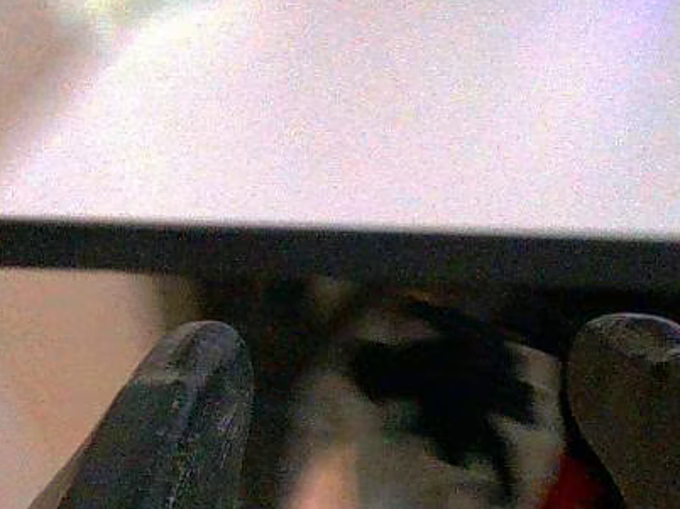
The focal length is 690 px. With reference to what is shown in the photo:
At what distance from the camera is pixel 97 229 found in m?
0.177

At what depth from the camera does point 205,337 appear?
90 millimetres

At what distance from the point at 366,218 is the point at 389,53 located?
4.54 inches

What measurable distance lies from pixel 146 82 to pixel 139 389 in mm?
191

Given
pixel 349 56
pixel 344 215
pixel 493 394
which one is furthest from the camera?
pixel 493 394

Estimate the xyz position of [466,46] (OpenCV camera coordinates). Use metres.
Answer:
(0.051, -0.084, 0.281)

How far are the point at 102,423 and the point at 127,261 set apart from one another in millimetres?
114

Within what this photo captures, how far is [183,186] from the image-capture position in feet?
0.626

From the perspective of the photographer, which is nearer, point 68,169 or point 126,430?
point 126,430

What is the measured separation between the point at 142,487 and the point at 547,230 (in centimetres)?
14.3

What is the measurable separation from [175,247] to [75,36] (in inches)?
5.34

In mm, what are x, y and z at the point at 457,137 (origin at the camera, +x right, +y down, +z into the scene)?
(38, -37, 220)

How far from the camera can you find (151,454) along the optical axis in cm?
6.5

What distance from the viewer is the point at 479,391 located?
80.2cm

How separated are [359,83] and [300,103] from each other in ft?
0.089

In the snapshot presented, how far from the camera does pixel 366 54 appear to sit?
10.68 inches

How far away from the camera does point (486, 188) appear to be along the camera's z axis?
19.7 centimetres

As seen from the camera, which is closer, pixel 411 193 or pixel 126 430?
pixel 126 430

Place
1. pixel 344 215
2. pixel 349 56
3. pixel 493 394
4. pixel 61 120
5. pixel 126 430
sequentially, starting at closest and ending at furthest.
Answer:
1. pixel 126 430
2. pixel 344 215
3. pixel 61 120
4. pixel 349 56
5. pixel 493 394

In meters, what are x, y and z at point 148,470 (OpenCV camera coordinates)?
(-0.018, 0.020, 0.064)

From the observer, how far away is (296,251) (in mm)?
180

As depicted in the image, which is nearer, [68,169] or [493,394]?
[68,169]

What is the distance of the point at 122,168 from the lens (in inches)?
7.81
